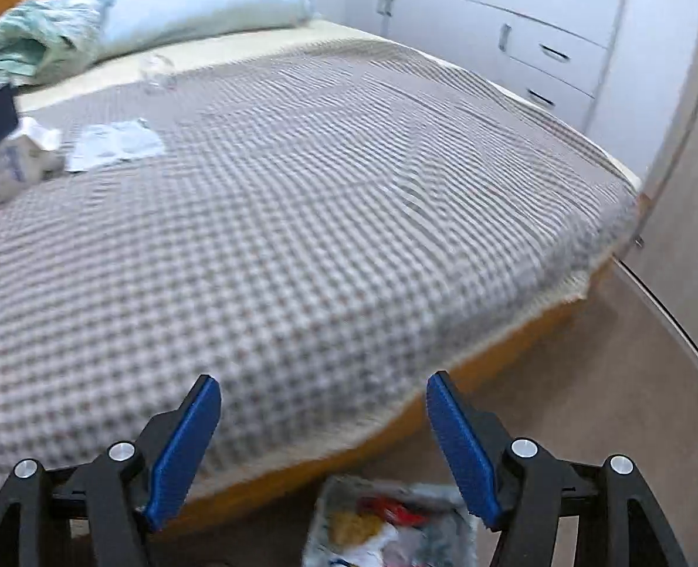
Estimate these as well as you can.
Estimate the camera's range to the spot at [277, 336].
21.6 cm
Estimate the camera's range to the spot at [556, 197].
41.1 cm
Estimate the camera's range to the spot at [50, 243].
23.0 cm
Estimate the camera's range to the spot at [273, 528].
48.8 cm
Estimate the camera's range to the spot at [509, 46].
112.3 cm
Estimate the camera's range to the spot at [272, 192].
32.1 cm
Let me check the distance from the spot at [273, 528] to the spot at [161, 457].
56.5 cm
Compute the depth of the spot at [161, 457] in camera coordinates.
6.6 cm
